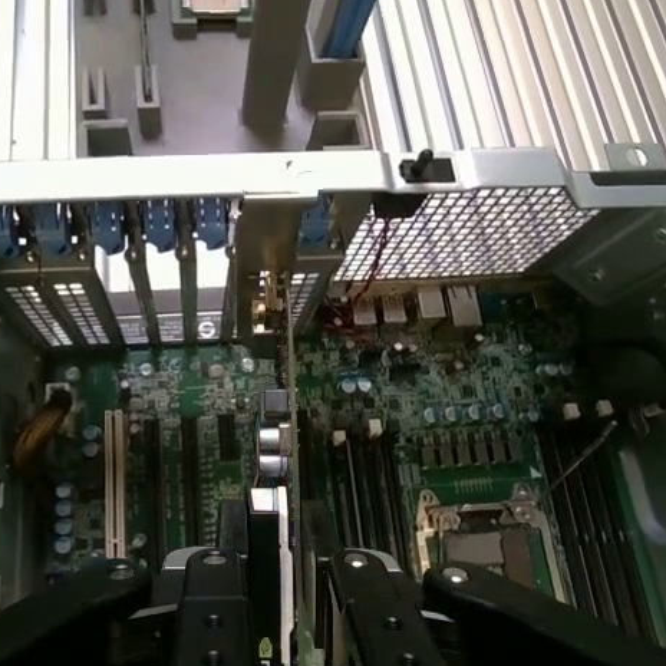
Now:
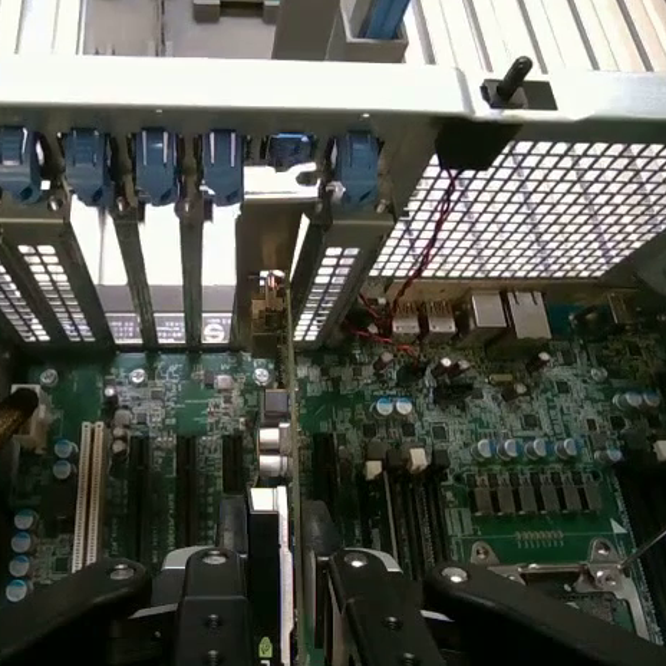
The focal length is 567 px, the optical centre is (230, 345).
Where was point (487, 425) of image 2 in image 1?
[432, 396]
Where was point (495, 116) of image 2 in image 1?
[409, 190]
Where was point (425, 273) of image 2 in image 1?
[378, 277]
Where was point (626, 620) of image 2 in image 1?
[538, 543]
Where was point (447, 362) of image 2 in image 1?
[399, 346]
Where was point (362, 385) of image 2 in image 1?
[330, 367]
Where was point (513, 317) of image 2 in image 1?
[451, 309]
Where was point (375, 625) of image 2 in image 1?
on the gripper
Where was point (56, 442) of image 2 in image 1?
[84, 427]
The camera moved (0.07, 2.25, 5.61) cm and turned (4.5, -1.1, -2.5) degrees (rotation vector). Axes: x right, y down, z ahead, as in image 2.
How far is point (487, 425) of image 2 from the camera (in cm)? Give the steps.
Same point in image 1: (432, 396)
Lens distortion: small
Without the rotation = (432, 396) rotated by (-4.5, 1.1, 2.5) degrees = (443, 451)
Parallax in x = 443 − 487 = -44 px
Pixels from centre = 443 − 230 = 213 px
Depth = (focal length × move right − pixels from centre × move ahead) / parallax = (567 × 0.07 − 213 × 5.61) / (-44) = (39.69 − 1194.93) / (-44) = -1155.24 / (-44) = 26.3 cm
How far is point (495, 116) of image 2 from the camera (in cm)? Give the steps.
Same point in image 1: (409, 190)
Lens distortion: small
Without the rotation = (409, 190) rotated by (-4.5, 1.1, 2.5) degrees = (423, 244)
Parallax in y = 244 − 116 = 128 px
Pixels from centre = 244 − 345 = -101 px
Depth = (focal length × move down − pixels from centre × move ahead) / parallax = (567 × 2.25 − (-101) × 5.61) / 128 = (1275.75 − (-566.61)) / 128 = 1842.36 / 128 = 14.4 cm
